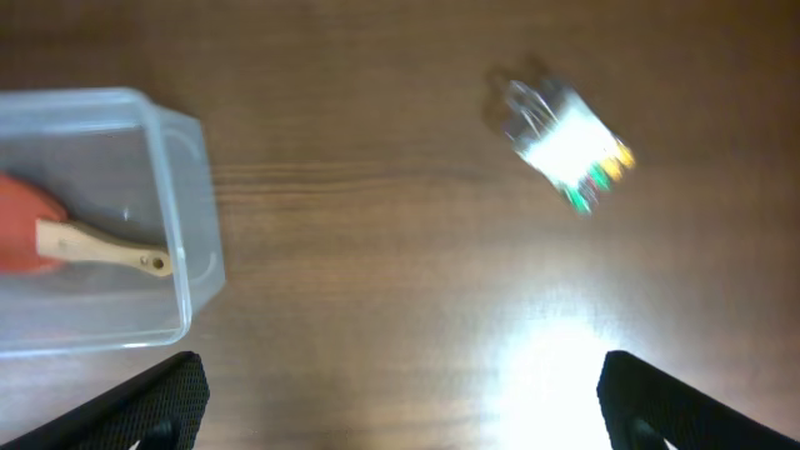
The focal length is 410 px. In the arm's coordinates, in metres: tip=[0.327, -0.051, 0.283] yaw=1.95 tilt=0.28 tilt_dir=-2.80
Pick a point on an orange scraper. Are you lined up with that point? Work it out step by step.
Orange scraper: pixel (45, 241)
Going straight down, the gripper lands at: (394, 213)
Gap right in the image ≈ -0.328 m
Gap up in the image ≈ -0.026 m
Image right, in the arm's axes = (cos(yaw), sin(yaw)) = (cos(1.95), sin(1.95)) = (-0.370, 0.929)
Image up, in the arm's axes = (-sin(yaw), cos(yaw)) = (-0.929, -0.370)
Move = gap right × image right + gap up × image up = -0.328 × (-0.370, 0.929) + (-0.026) × (-0.929, -0.370) = (0.146, -0.295) m
Goal = tip + move = (0.327, -0.051) + (0.146, -0.295) = (0.473, -0.346) m
Length of the move = √(0.146² + (-0.295)²) = 0.329 m
Lined up (within 0.02 m)? 0.329 ≥ 0.02, so no
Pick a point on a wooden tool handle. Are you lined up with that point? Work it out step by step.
Wooden tool handle: pixel (73, 243)
Going straight down, the gripper lands at: (394, 213)
Gap right in the image ≈ -0.302 m
Gap up in the image ≈ -0.027 m
Image right, in the arm's axes = (cos(yaw), sin(yaw)) = (cos(1.95), sin(1.95)) = (-0.370, 0.929)
Image up, in the arm's axes = (-sin(yaw), cos(yaw)) = (-0.929, -0.370)
Move = gap right × image right + gap up × image up = -0.302 × (-0.370, 0.929) + (-0.027) × (-0.929, -0.370) = (0.137, -0.271) m
Goal = tip + move = (0.327, -0.051) + (0.137, -0.271) = (0.464, -0.322) m
Length of the move = √(0.137² + (-0.271)²) = 0.304 m
Lined up (within 0.02 m)? 0.304 ≥ 0.02, so no
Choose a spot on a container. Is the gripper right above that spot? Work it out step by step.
Container: pixel (109, 150)
Going straight down, the gripper lands at: (394, 213)
Gap right in the image ≈ -0.265 m
Gap up in the image ≈ 0.058 m
Image right, in the arm's axes = (cos(yaw), sin(yaw)) = (cos(1.95), sin(1.95)) = (-0.370, 0.929)
Image up, in the arm's axes = (-sin(yaw), cos(yaw)) = (-0.929, -0.370)
Move = gap right × image right + gap up × image up = -0.265 × (-0.370, 0.929) + 0.058 × (-0.929, -0.370) = (0.044, -0.268) m
Goal = tip + move = (0.327, -0.051) + (0.044, -0.268) = (0.371, -0.319) m
Length of the move = √(0.044² + (-0.268)²) = 0.272 m
Lined up (within 0.02 m)? 0.272 ≥ 0.02, so no
